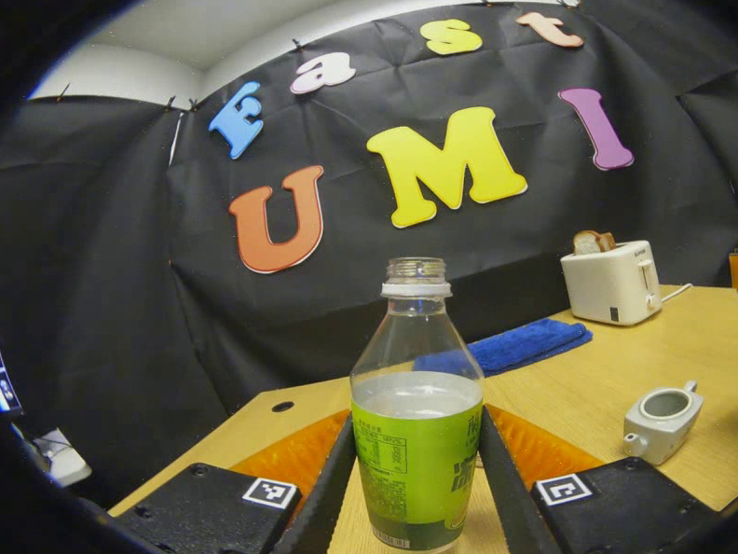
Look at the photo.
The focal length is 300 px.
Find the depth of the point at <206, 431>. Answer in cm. Approximately 62.4 cm.
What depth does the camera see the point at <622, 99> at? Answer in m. Maybe 0.456 m.
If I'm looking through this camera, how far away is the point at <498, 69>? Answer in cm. 58.8 cm.
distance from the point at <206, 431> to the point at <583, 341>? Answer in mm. 918 mm
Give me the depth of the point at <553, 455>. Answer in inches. Somewhere near 3.0 in.
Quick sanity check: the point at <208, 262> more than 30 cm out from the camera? yes
